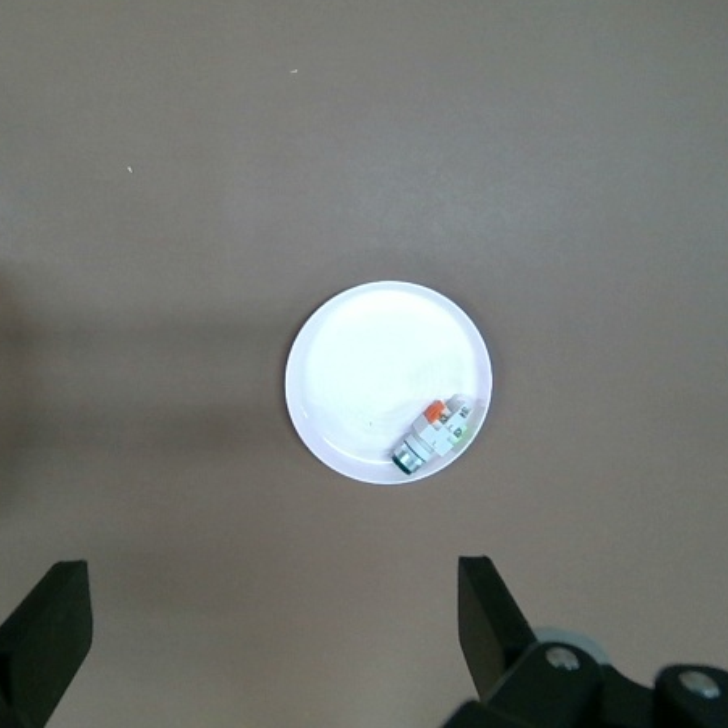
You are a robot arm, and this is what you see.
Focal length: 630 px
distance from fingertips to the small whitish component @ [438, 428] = 39.9 cm
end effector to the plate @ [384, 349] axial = 40.4 cm
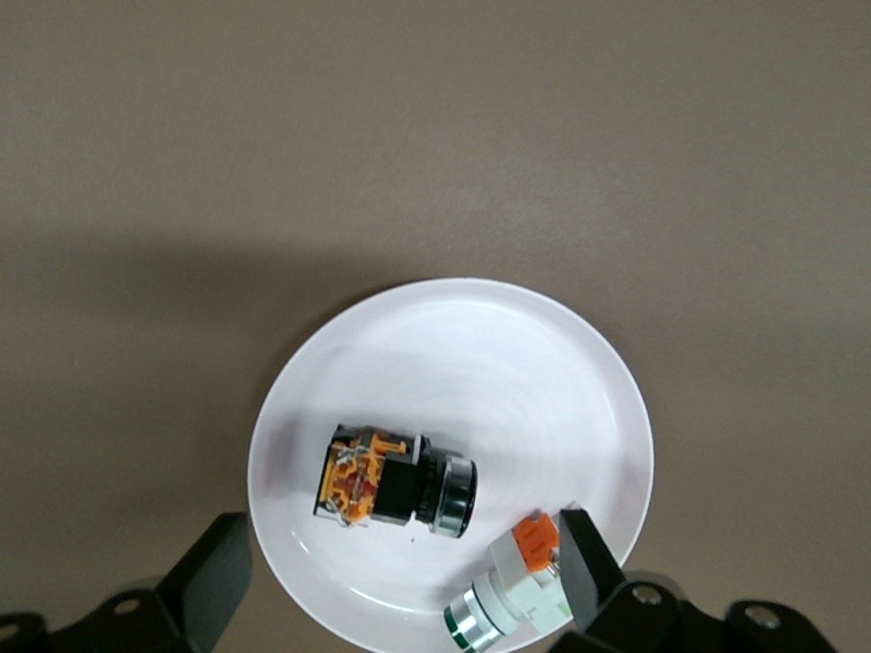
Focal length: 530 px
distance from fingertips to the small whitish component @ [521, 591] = 9.8 cm
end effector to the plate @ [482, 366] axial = 8.3 cm
